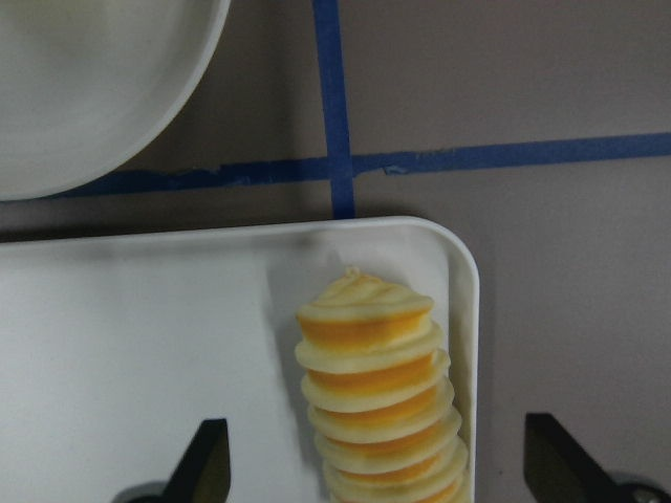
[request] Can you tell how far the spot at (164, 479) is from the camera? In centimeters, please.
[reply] It's 25.9 cm away.
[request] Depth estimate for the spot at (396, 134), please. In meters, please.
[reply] Approximately 0.206 m.
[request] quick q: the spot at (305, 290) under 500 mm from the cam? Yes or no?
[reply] yes
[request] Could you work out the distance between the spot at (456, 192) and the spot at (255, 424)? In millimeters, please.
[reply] Roughly 152 mm in a straight line.
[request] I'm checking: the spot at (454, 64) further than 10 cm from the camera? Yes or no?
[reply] yes
